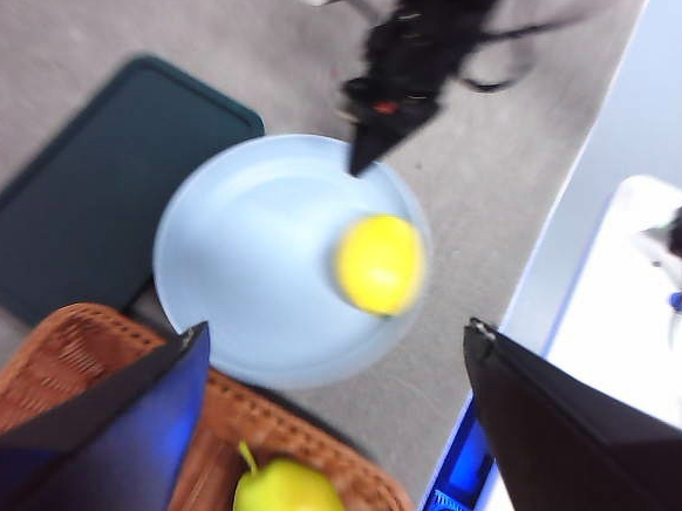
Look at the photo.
Please report the left/right offset of the plate at pixel <249, 265> from the gripper. 7.9 centimetres left
Suppose you drive the end effector forward by 10 centimetres. Would you still come up short of the plate at pixel <249, 265>? Yes
